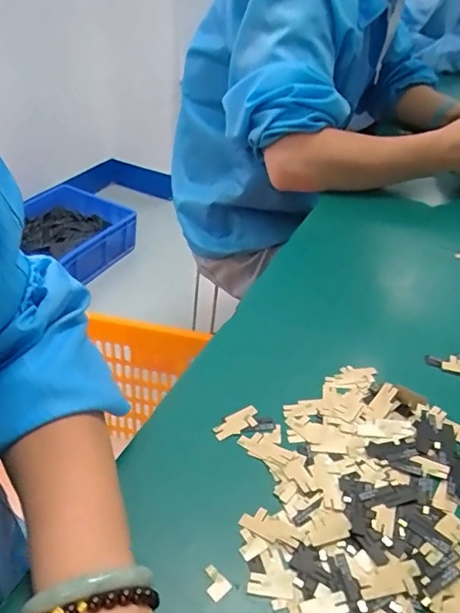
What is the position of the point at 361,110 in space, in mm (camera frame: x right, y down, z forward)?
(291, -433, 1088)

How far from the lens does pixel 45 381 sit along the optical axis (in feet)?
1.006

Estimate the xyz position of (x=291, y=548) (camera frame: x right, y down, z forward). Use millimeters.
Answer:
(39, 151, 308)

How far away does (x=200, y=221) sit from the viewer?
94.3 cm

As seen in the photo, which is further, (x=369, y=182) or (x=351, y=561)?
(x=369, y=182)

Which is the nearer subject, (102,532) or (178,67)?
(102,532)

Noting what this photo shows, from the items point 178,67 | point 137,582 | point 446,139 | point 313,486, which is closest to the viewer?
point 137,582

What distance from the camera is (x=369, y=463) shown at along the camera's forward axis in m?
0.360

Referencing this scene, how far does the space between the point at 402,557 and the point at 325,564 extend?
0.050 m

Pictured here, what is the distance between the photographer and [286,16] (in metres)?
0.716

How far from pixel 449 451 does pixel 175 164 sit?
0.776 m

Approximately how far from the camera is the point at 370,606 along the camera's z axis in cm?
28.4

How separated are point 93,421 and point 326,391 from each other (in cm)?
19.7

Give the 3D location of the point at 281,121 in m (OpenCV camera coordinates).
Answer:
(0.071, -0.251, 0.670)

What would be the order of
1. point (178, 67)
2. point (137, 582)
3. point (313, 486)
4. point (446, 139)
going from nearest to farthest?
point (137, 582) → point (313, 486) → point (446, 139) → point (178, 67)

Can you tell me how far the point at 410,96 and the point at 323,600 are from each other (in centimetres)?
99.2

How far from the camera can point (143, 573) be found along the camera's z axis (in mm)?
246

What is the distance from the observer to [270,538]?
0.312m

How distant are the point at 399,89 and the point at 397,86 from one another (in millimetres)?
11

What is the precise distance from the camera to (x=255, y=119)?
2.331 ft

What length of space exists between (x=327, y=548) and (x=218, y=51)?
75.3cm

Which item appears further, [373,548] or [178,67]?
[178,67]

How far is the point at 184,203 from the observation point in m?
0.978
